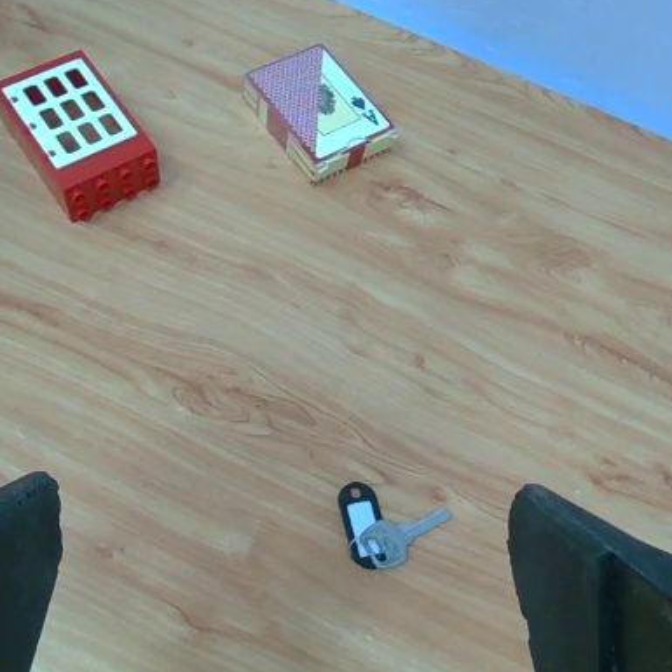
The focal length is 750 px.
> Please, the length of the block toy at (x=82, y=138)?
Roughly 101 millimeters
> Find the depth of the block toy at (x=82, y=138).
Roughly 452 millimeters
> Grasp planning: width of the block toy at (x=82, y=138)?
Roughly 68 millimeters
